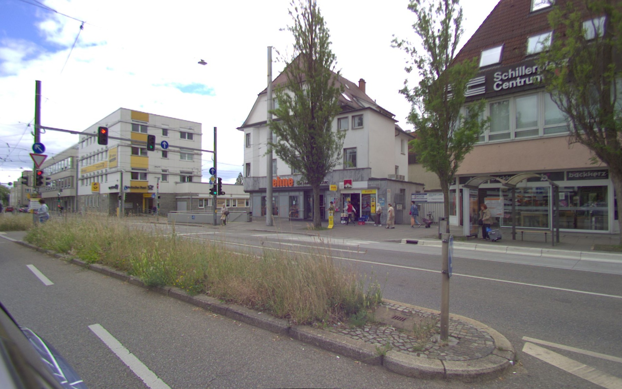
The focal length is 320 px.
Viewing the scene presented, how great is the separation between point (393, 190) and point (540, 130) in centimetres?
944

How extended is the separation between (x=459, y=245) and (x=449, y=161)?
12.4ft

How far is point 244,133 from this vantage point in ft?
108

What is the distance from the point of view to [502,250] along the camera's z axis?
11.4 m

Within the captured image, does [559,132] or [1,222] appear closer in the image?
[559,132]

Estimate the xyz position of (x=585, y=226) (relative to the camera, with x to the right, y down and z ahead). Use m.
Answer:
(13.76, 1.56, 15.94)

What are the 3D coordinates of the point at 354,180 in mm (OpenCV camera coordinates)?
(3607, -948, 24218)

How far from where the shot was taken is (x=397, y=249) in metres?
11.4

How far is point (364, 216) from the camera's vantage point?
24.1 metres

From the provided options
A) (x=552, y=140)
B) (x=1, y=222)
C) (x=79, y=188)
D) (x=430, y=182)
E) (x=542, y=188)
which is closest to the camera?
(x=552, y=140)

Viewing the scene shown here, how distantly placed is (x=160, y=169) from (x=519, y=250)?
48.5 meters

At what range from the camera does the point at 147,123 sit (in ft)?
158

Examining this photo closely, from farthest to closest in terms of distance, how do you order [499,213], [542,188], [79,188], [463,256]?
[79,188] > [542,188] > [499,213] > [463,256]

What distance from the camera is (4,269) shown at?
7452 mm

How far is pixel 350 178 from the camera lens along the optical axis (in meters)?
24.4

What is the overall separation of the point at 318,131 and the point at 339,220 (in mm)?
8009

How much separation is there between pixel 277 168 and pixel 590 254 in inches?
951

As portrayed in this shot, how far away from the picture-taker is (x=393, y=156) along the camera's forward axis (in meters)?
27.2

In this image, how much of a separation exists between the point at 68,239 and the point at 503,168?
19.3 meters

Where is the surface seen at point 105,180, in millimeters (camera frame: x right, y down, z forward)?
(-31026, -2017, 49957)

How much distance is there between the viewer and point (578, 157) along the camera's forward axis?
15.3 meters

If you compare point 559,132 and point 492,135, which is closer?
point 559,132
